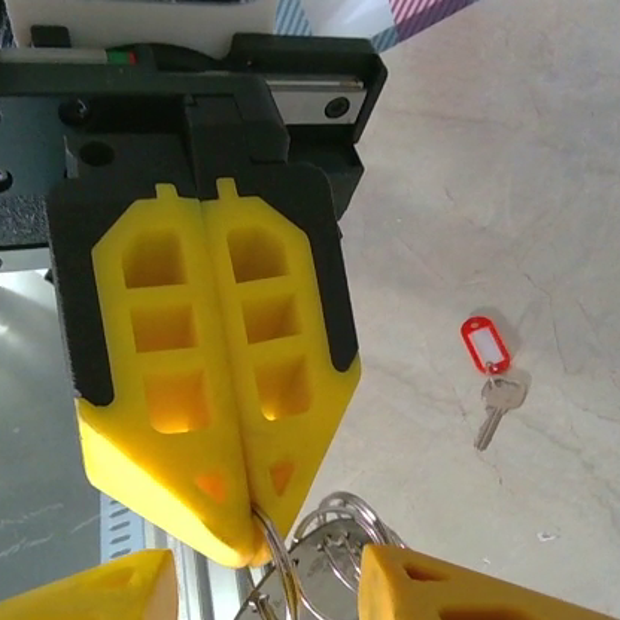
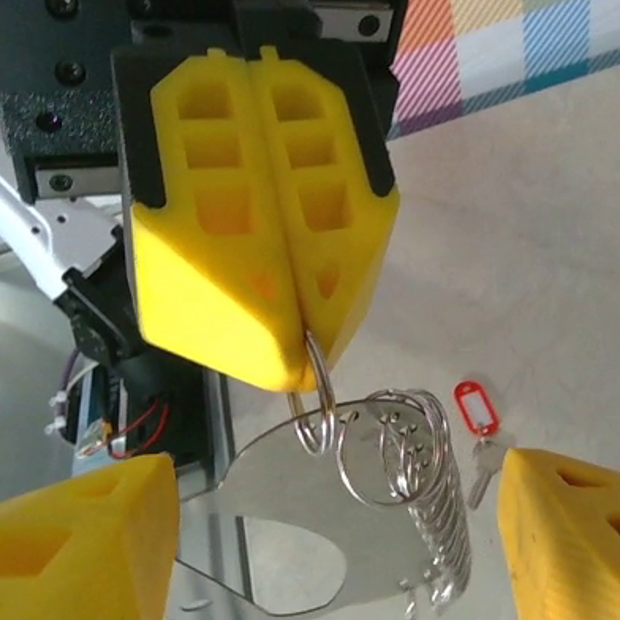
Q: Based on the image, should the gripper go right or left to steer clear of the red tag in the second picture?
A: Left
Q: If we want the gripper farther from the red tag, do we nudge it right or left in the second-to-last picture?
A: Left
